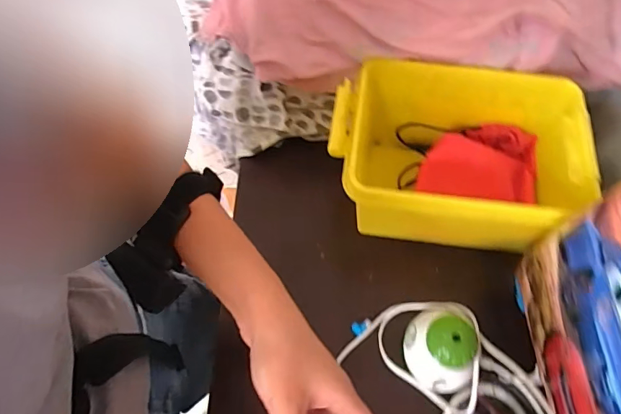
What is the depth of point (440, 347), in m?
0.47
